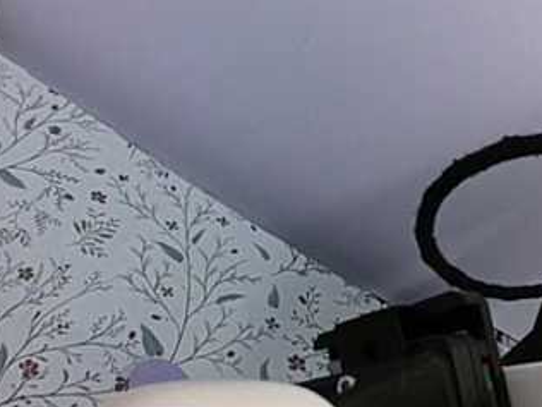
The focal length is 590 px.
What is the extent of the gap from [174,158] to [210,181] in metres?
0.05

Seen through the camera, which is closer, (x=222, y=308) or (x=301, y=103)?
(x=222, y=308)

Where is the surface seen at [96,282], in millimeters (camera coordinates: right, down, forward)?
(-152, 68, 492)

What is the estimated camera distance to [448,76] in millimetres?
558

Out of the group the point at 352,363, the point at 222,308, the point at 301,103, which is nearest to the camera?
the point at 352,363

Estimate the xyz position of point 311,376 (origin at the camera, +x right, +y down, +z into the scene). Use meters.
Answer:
(0.034, 0.157, 0.515)

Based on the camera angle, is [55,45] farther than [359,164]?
Yes

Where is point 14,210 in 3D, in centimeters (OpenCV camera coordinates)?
(-23.6, 0.8, 50.6)

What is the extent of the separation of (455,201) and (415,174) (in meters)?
0.05

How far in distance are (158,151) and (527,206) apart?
0.44 meters

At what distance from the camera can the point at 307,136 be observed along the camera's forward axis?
25.29 inches

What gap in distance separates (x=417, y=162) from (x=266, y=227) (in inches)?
8.07

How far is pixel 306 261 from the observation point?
635 mm

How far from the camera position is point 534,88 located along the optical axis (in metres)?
0.53

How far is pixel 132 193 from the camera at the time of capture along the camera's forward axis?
59.6 centimetres

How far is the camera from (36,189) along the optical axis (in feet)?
1.76

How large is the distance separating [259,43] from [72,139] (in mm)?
227

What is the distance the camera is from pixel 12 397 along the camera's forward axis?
380 millimetres

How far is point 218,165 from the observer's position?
2.291ft

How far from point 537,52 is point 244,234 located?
356 millimetres

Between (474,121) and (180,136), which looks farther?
(180,136)

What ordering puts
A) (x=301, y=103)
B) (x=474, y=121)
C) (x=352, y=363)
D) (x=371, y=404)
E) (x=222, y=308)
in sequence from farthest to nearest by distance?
(x=301, y=103)
(x=474, y=121)
(x=222, y=308)
(x=352, y=363)
(x=371, y=404)

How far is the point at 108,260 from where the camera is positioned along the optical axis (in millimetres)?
516
